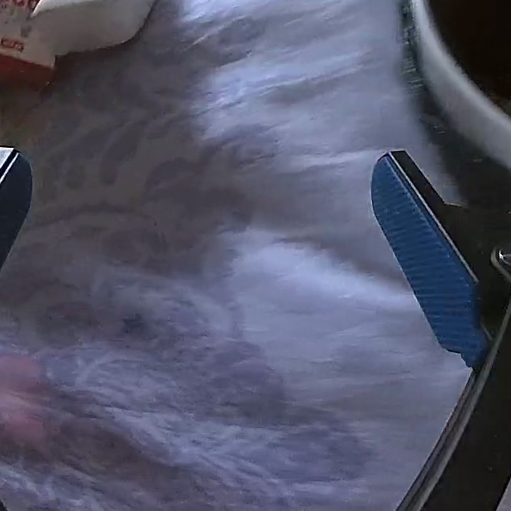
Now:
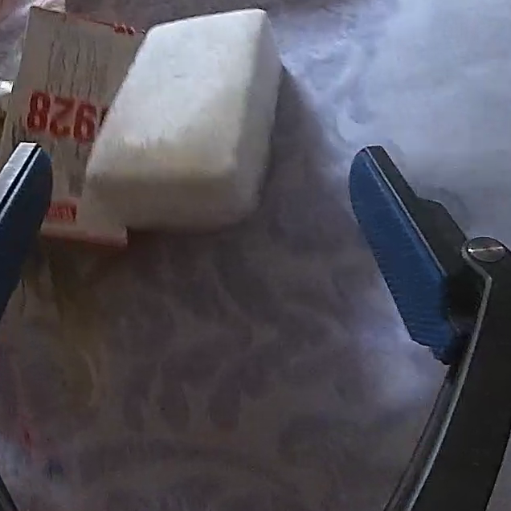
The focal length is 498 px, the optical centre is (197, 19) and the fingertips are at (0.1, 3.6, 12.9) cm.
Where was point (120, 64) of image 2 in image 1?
out of view
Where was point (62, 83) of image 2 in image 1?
out of view
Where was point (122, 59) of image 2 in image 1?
out of view
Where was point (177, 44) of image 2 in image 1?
out of view
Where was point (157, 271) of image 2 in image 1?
[73, 93]
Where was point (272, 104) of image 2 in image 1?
out of view
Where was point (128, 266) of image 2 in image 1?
[55, 96]
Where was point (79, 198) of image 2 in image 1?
[26, 38]
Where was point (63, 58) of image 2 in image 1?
out of view
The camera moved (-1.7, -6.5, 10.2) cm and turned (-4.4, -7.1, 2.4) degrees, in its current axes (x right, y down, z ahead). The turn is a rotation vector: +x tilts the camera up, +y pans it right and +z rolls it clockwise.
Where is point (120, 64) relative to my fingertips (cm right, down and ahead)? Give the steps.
In image 1: out of view, so can't triangulate
Depth: about 18.3 cm
Right of the camera = (x - centre x) * depth / focal length = (120 - 197) * 18.3 / 498 = -2.8 cm
Down from the camera = (y - centre y) * depth / focal length = (64 - 19) * 18.3 / 498 = 1.7 cm
From the fingertips = (right, down, depth) - fingertips = (-2.8, 1.7, 18.3) - (0.1, 3.6, 12.9) = (-2.9, -1.9, 5.4) cm
Would the fingertips close on that exact spot? no
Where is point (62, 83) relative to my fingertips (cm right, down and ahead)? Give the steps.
In image 1: out of view, so can't triangulate
Depth: about 17.3 cm
Right of the camera = (x - centre x) * depth / focal length = (62 - 197) * 17.3 / 498 = -4.7 cm
Down from the camera = (y - centre y) * depth / focal length = (83 - 19) * 17.3 / 498 = 2.2 cm
From the fingertips = (right, down, depth) - fingertips = (-4.7, 2.2, 17.3) - (0.1, 3.6, 12.9) = (-4.8, -1.4, 4.4) cm
Would the fingertips close on that exact spot? no
